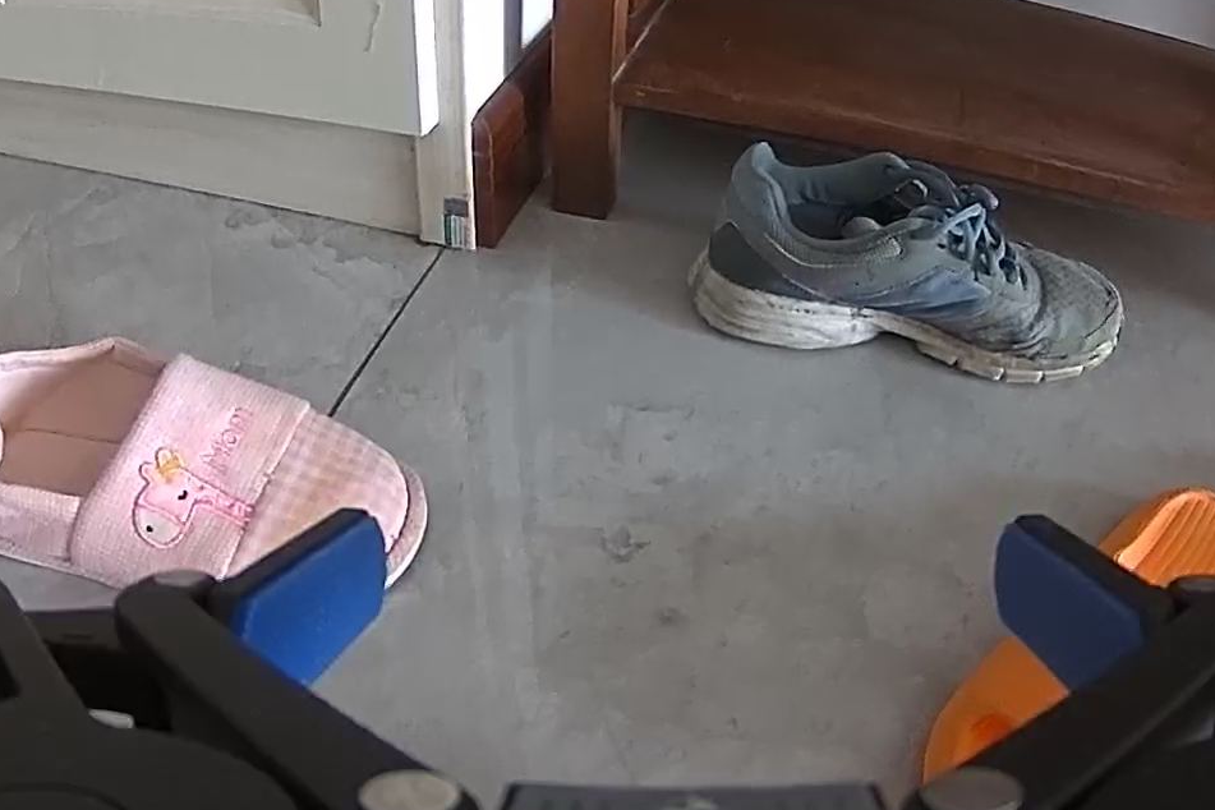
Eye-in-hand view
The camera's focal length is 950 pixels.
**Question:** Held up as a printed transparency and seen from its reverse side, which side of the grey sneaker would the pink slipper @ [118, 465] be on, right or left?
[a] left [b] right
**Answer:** b

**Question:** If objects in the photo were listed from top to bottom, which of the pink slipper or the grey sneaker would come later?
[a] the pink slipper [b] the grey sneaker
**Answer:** a

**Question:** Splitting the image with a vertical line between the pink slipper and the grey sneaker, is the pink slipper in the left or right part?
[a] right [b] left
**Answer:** b

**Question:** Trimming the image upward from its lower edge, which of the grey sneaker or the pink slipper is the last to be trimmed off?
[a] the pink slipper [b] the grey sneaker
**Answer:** b

